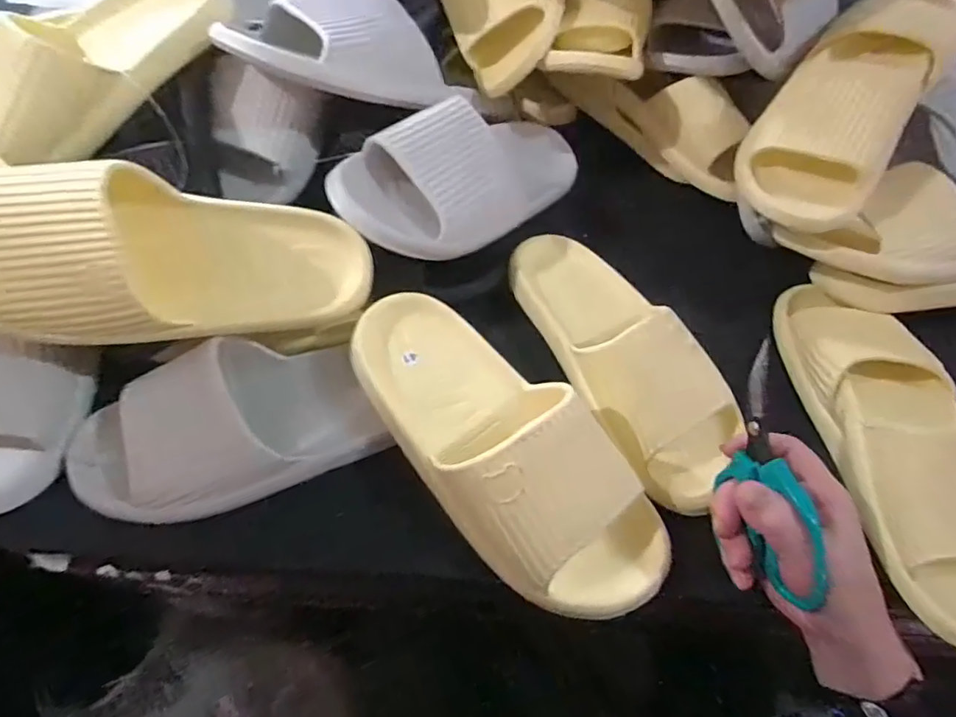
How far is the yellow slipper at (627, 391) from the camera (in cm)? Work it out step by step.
Opposite edges: (521, 242), (708, 512)
Actual size across the view ≈ 25.8 cm
Size in pixels = √((708 − 521)² + (512 − 242)²) = 328 px
Focal length ≈ 550 px
Depth = focal length × actual size ÷ size in pixels = 550 × 25.8 ÷ 328 = 43.3 cm
